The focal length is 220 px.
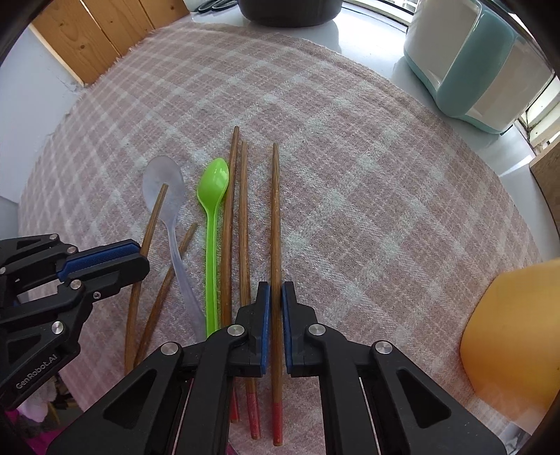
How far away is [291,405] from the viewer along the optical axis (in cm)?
11.1

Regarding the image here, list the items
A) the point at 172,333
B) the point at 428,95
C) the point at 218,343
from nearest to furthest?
the point at 218,343 → the point at 172,333 → the point at 428,95

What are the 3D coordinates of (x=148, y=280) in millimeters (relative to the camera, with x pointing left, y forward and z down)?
(95, 137, 36)

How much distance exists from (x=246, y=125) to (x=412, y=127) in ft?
0.47

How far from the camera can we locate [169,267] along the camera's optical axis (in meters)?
0.14

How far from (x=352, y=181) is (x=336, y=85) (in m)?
0.10

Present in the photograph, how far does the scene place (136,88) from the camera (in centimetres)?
18.9

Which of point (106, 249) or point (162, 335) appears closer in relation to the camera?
point (106, 249)

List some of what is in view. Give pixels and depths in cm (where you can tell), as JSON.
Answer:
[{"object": "yellow container", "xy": [515, 332]}, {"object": "green spoon", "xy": [211, 209], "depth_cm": 13.7}, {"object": "pink checked cloth", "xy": [368, 193], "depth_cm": 13.5}]

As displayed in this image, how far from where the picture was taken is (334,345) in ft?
0.22

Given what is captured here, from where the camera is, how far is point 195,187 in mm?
148

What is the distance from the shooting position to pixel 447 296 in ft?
0.38

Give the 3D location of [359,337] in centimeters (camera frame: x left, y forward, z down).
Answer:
(-5.3, 11.8, 6.7)

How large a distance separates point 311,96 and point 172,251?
0.545ft

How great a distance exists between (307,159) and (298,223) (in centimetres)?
4.7

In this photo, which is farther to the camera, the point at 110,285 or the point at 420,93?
the point at 420,93

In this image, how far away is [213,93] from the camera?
166 mm

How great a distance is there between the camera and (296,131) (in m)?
0.15
